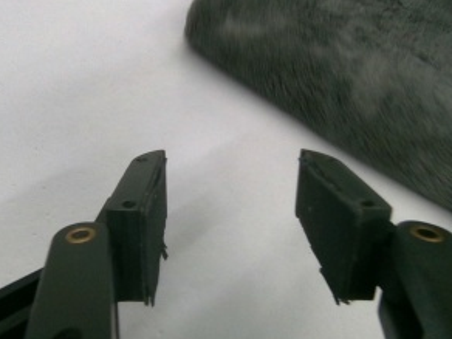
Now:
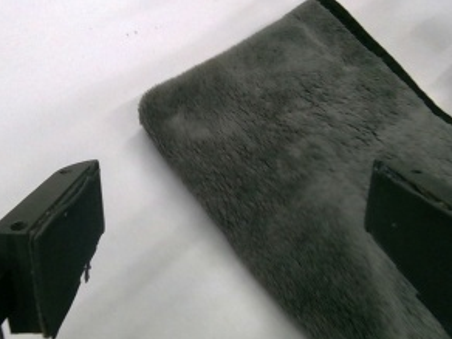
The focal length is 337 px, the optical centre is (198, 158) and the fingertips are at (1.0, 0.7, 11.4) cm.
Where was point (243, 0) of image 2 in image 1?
out of view
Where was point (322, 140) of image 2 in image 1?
[363, 19]
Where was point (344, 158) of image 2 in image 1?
[385, 29]
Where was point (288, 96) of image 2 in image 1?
out of view
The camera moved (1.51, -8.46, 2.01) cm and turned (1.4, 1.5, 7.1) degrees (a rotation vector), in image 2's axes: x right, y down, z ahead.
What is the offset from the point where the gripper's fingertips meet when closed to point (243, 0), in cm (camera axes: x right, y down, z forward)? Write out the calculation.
Match in image 1: out of view, so can't triangulate
Depth by eye: about 26.2 cm
Right of the camera = (x - centre x) * depth / focal length = (243 - 198) * 26.2 / 337 = 3.5 cm
Down from the camera = (y - centre y) * depth / focal length = (0 - 158) * 26.2 / 337 = -12.3 cm
From the fingertips = (right, down, depth) - fingertips = (3.5, -12.3, 26.2) - (1.0, 0.7, 11.4) = (2.5, -13.0, 14.8) cm
Is that point where the fingertips would close? no
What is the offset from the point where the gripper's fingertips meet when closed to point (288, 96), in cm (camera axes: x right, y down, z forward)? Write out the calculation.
Match in image 1: out of view, so can't triangulate
Depth by eye: about 18.6 cm
Right of the camera = (x - centre x) * depth / focal length = (288 - 198) * 18.6 / 337 = 5.0 cm
Down from the camera = (y - centre y) * depth / focal length = (96 - 158) * 18.6 / 337 = -3.4 cm
From the fingertips = (right, down, depth) - fingertips = (5.0, -3.4, 18.6) - (1.0, 0.7, 11.4) = (4.0, -4.1, 7.2) cm
Is that point where the fingertips would close? no
